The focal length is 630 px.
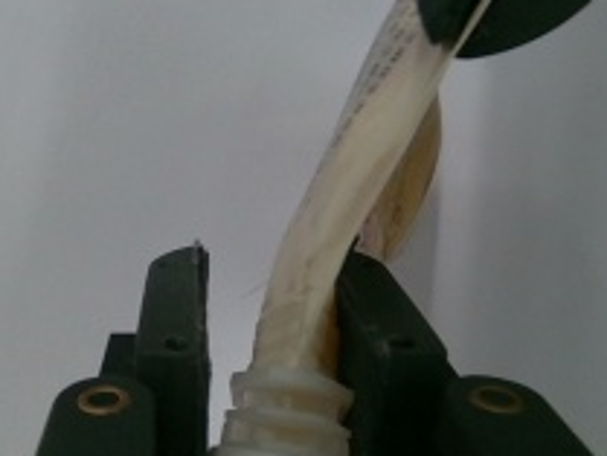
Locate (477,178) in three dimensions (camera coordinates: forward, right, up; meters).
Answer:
(0.236, 0.059, 0.017)

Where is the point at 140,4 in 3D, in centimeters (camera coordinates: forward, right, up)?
(25.5, -6.7, 9.1)

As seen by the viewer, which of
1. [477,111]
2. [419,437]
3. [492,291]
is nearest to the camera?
[419,437]

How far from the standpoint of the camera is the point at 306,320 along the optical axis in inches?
3.70

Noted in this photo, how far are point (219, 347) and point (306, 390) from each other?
132 millimetres

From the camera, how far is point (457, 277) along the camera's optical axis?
0.22 m

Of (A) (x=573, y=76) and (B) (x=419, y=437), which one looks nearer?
(B) (x=419, y=437)

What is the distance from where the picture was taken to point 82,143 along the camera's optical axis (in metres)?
0.23

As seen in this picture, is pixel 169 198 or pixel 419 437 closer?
pixel 419 437

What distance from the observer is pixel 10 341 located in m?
0.21

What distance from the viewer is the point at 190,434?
7.7 centimetres

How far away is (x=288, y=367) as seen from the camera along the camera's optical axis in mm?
89

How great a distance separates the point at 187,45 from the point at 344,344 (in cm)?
18.8

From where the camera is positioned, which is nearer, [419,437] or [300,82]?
[419,437]

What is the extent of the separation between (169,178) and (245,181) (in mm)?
28

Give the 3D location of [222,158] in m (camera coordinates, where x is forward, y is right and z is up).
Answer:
(0.235, -0.031, 0.026)

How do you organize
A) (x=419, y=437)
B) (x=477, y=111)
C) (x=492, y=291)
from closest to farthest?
(x=419, y=437) → (x=492, y=291) → (x=477, y=111)

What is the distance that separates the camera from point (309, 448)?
3.14 inches

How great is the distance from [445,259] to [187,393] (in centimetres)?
16.1

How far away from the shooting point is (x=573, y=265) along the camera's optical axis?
0.23 meters

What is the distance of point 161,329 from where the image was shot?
3.29 inches

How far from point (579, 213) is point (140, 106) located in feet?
0.53

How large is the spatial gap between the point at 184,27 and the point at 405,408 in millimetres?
209
